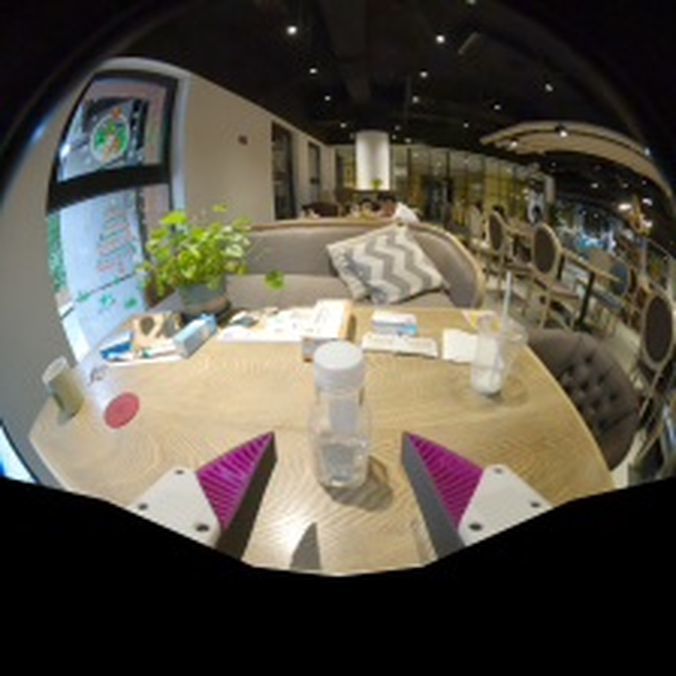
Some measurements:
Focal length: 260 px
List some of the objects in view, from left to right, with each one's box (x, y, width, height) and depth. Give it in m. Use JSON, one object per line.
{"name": "green potted plant", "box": [136, 205, 148, 115], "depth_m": 0.493}
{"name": "blue and white box", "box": [172, 320, 39, 36], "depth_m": 0.502}
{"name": "gray sofa", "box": [229, 217, 257, 91], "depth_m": 1.495}
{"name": "clear plastic bottle", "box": [308, 341, 63, 148], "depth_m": 0.207}
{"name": "gray chevron pillow", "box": [344, 226, 103, 79], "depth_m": 1.218}
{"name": "blue and white box", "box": [371, 311, 45, 24], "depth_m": 0.547}
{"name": "clear drinking glass", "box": [471, 317, 57, 78], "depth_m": 0.334}

